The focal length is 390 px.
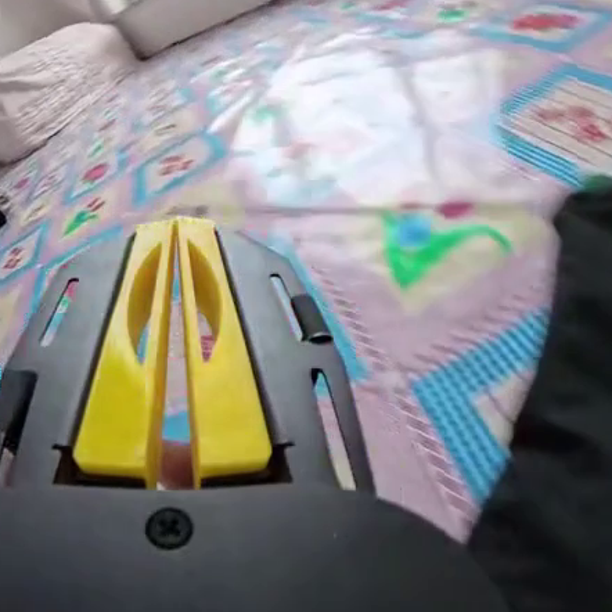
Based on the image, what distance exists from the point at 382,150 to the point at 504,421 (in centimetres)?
50.3

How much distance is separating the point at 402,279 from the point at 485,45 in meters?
0.671

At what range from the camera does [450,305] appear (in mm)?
468

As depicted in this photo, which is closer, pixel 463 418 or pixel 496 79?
pixel 463 418

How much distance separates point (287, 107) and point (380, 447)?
2.816 feet

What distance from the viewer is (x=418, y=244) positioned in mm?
538

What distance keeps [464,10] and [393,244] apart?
87.9cm

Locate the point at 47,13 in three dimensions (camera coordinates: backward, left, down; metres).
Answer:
(-2.067, 1.976, -2.402)

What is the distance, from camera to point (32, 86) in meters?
1.840

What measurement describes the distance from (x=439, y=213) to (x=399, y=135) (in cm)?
23.1

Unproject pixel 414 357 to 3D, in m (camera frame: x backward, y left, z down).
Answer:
(-0.449, -0.124, 0.060)

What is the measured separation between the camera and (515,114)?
1.953 ft

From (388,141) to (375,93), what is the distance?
21.1 cm

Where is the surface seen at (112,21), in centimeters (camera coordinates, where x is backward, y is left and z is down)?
(-216.1, 134.7, -216.6)

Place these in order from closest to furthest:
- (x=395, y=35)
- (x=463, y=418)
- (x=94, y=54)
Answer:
(x=463, y=418), (x=395, y=35), (x=94, y=54)

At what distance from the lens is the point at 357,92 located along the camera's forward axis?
2.798ft

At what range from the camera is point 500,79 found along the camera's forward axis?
2.180ft

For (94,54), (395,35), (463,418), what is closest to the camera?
(463,418)

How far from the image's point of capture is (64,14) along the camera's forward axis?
2116 millimetres

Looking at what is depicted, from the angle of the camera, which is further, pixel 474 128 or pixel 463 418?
pixel 474 128

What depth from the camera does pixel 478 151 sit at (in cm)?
58.8

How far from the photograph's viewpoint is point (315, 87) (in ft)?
3.123

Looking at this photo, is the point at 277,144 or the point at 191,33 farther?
the point at 191,33
